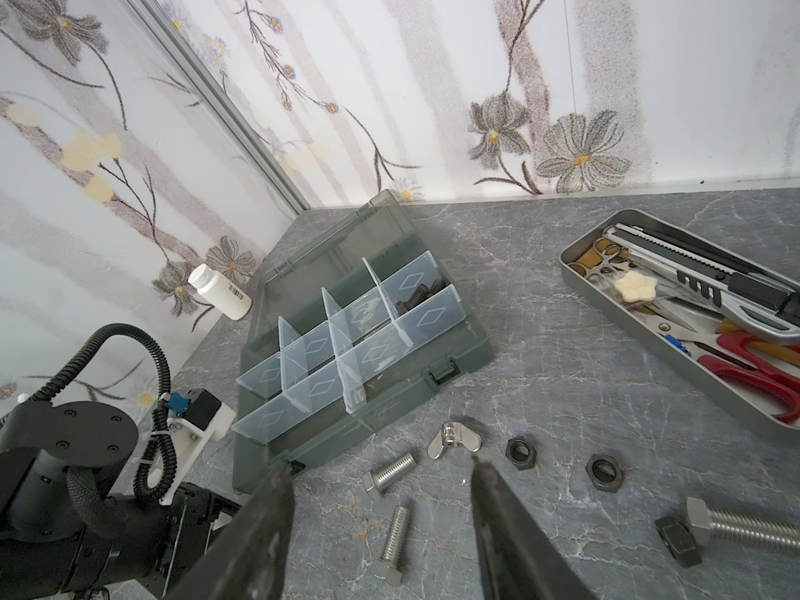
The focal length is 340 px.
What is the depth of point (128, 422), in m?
0.259
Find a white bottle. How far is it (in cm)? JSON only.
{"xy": [211, 283], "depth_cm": 59.0}
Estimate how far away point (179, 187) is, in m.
0.651
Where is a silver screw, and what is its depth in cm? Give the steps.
Location: (382, 478)
Endpoints: (367, 492), (409, 451)
Apparent size = √((409 − 367)² + (492 − 451)²) = 59 px
Real size ≈ 5.0 cm
Depth = focal length × real size / apparent size = 340 × 5.0 / 59 = 28.8 cm
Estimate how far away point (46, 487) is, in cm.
20.8
